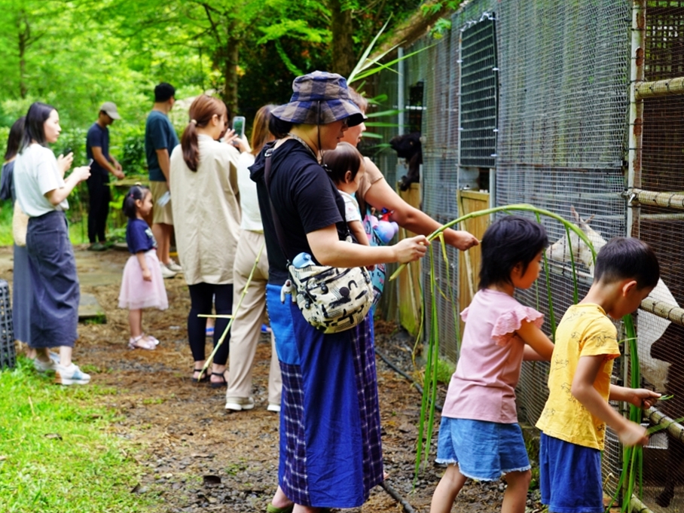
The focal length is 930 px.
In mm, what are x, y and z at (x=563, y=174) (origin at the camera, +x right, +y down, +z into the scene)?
(1046, -387, 4435)

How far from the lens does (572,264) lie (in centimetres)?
351

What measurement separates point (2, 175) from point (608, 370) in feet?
17.6

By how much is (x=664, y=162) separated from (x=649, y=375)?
87 centimetres

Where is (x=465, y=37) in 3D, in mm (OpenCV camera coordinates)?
(813, -1440, 6176)

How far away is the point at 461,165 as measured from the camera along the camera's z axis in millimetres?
6246

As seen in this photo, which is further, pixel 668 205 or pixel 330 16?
pixel 330 16

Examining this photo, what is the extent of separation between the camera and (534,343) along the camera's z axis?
339 cm

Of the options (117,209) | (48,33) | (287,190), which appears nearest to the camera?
(287,190)

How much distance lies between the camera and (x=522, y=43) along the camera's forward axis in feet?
16.6

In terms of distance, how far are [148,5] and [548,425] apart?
7.71 metres

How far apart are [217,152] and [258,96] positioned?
5.56 meters

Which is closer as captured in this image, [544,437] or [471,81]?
[544,437]

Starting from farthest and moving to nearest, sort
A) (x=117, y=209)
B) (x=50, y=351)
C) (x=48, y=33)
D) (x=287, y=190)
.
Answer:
(x=48, y=33) → (x=117, y=209) → (x=50, y=351) → (x=287, y=190)

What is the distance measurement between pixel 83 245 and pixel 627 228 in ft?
40.5

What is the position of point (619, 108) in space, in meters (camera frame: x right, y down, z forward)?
(1.12, -0.60, 3.79)

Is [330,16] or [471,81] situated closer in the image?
[471,81]

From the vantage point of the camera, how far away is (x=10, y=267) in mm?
12657

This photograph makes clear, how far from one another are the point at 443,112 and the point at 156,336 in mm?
3696

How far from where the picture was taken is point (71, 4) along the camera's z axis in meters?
12.0

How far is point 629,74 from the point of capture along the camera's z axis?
369cm

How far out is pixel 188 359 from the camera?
25.8ft

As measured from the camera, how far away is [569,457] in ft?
10.2
